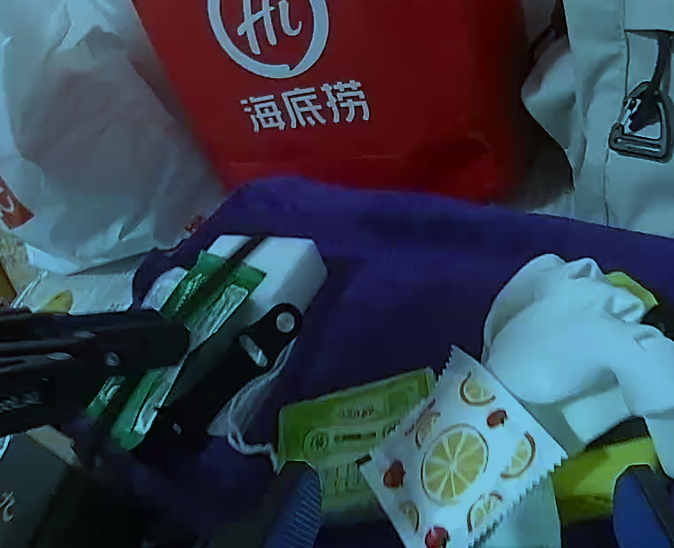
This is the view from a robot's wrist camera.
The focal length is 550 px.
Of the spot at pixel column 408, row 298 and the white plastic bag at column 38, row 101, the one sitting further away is the white plastic bag at column 38, row 101.
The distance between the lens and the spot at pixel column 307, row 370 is 29 cm.
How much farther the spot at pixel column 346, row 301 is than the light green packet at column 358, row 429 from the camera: 9 cm.
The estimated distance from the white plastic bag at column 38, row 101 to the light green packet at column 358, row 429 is 33 cm.
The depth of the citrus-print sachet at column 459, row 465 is 17 cm.
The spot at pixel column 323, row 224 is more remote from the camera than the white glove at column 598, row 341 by 21 cm.
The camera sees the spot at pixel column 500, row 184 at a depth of 32 cm.
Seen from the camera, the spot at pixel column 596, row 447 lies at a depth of 16 cm.
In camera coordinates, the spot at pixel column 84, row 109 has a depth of 38 cm.
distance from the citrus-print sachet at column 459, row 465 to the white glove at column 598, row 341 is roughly 6 cm
